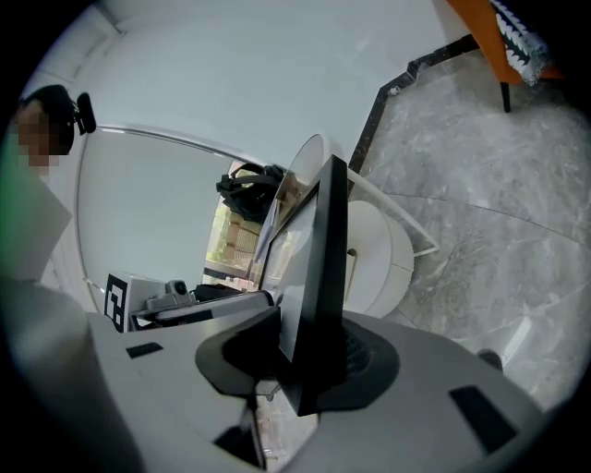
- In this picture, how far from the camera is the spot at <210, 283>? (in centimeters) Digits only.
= 115.6
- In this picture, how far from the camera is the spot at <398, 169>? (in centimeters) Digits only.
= 59.5
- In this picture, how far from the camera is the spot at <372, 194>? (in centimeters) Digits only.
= 20.0
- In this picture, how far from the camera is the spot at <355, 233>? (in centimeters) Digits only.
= 43.9
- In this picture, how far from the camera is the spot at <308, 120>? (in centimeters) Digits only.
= 70.9
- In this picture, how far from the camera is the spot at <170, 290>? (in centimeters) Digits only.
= 12.7
